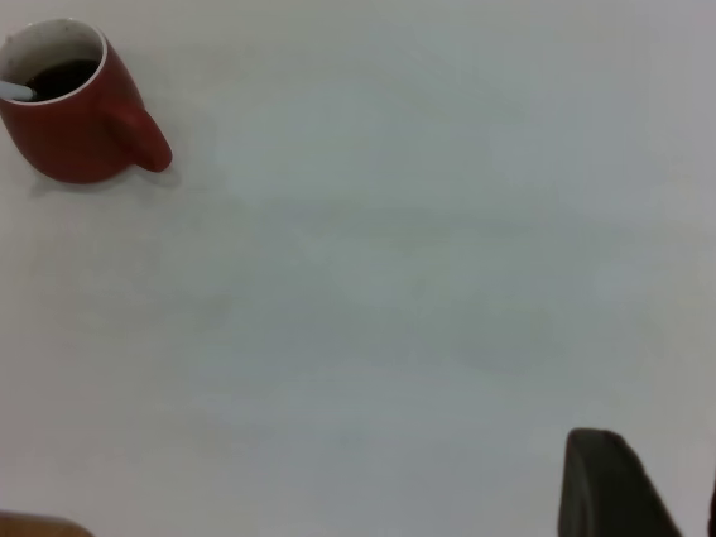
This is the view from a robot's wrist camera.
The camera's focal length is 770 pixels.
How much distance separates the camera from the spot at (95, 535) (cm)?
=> 45.7 cm.
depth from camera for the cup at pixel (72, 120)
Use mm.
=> 518 mm.
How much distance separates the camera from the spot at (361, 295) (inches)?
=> 20.9 in.
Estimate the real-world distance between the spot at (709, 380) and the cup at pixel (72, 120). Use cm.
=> 45.0 cm.
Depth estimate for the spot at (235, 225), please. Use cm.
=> 56.1 cm.
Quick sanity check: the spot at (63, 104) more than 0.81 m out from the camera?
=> No.
